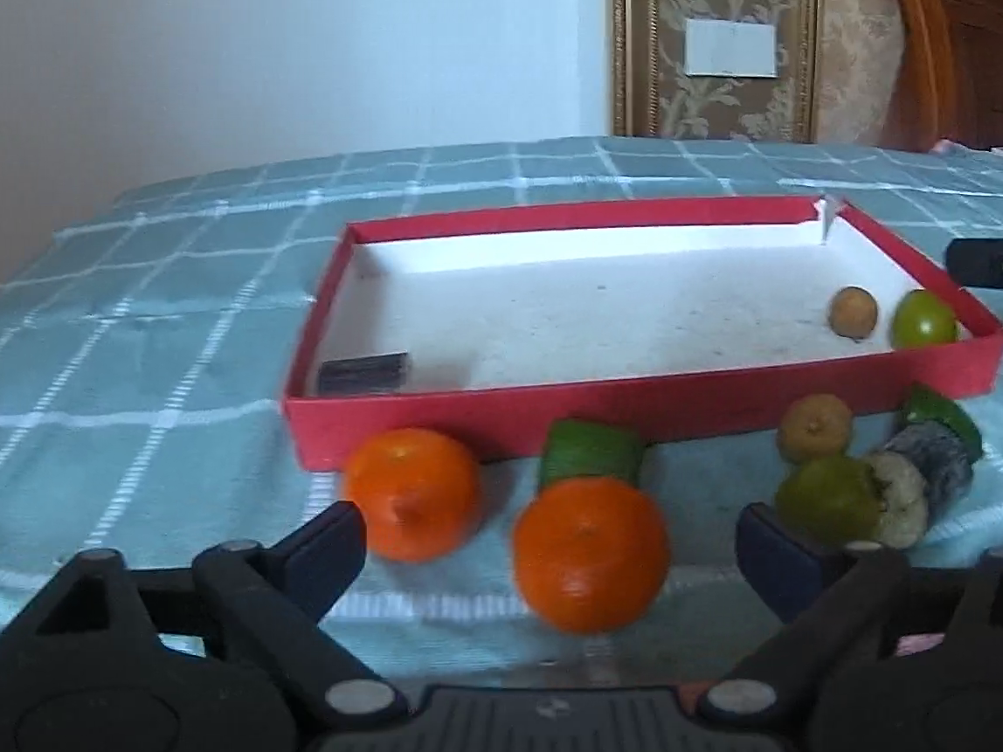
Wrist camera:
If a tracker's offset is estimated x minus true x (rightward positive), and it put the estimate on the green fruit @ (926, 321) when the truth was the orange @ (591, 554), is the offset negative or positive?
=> positive
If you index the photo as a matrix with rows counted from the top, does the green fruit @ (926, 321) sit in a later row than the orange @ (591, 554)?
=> no
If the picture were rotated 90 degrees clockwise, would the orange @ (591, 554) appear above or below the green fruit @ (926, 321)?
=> above
